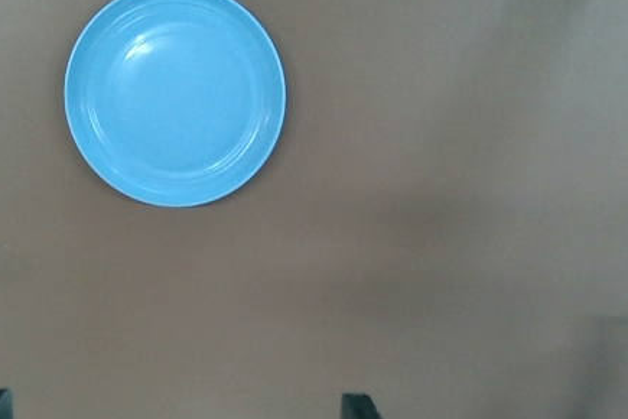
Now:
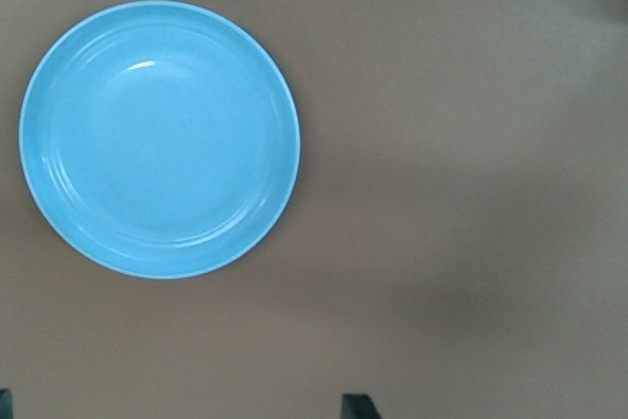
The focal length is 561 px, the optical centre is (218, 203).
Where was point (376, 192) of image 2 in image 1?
[349, 119]
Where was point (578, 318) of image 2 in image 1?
[525, 206]
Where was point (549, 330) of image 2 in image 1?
[503, 219]
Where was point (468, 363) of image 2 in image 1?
[442, 255]
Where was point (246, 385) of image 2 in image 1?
[263, 295]
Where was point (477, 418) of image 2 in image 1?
[456, 302]
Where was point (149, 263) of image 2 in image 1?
[175, 195]
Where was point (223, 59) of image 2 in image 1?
[218, 25]
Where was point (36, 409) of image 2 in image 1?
[91, 337]
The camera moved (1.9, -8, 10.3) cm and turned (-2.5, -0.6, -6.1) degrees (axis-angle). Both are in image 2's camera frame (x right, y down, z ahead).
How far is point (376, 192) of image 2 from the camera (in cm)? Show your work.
Match in image 1: (349, 119)
Lens distortion: small
Without the rotation = (349, 119) rotated by (2.5, 0.6, 6.1) degrees = (366, 108)
Shift in y = 108 - 192 = -84 px
Pixels from centre = 108 - 203 = -95 px
Depth = (focal length * move down - pixels from centre * move ahead) / shift = (561 * (-8) - (-95) * 10.3) / (-84) = (-4488 - (-978.5)) / (-84) = -3509.5 / (-84) = 41.8 cm
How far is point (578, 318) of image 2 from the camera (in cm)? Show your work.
Match in image 1: (525, 206)
Lens distortion: small
Without the rotation = (525, 206) rotated by (2.5, 0.6, 6.1) degrees = (532, 215)
Shift in y = 215 - 318 = -103 px
Pixels from centre = 215 - 203 = 12 px
Depth = (focal length * move down - pixels from centre * move ahead) / shift = (561 * (-8) - 12 * 10.3) / (-103) = (-4488 - 123.6) / (-103) = -4611.6 / (-103) = 44.8 cm
